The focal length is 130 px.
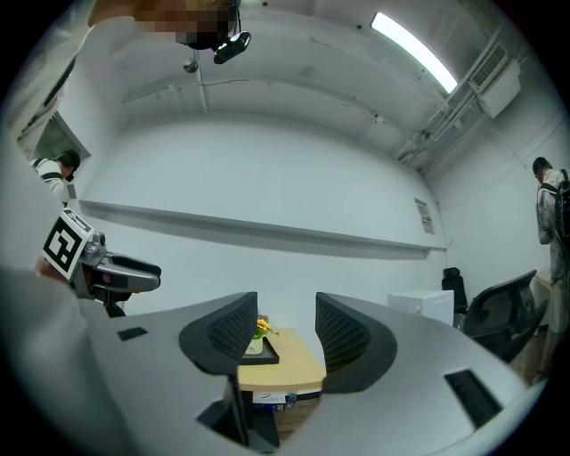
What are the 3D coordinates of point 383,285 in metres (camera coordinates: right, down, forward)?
(0.994, 0.600, 1.135)

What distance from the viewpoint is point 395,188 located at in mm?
1486

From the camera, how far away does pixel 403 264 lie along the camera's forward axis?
127.3 cm

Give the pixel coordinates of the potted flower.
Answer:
(258, 334)

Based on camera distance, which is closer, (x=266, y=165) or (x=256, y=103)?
(x=266, y=165)

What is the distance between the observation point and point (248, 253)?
1017 mm

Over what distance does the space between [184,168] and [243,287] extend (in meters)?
1.15

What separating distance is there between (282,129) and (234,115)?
2.252 ft

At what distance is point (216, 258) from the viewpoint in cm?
95.6

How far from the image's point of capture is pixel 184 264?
0.88 m

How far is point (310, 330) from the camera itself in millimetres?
897

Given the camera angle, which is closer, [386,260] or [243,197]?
[243,197]

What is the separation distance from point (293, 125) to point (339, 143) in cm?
65.5

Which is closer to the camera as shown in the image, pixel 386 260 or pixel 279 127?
pixel 386 260

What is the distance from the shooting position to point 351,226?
109.6cm

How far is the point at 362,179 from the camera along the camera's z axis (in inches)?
53.90

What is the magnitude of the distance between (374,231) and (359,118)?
1.58 metres

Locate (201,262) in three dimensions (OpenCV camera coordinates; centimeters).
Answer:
(-64.6, 27.5, 92.2)
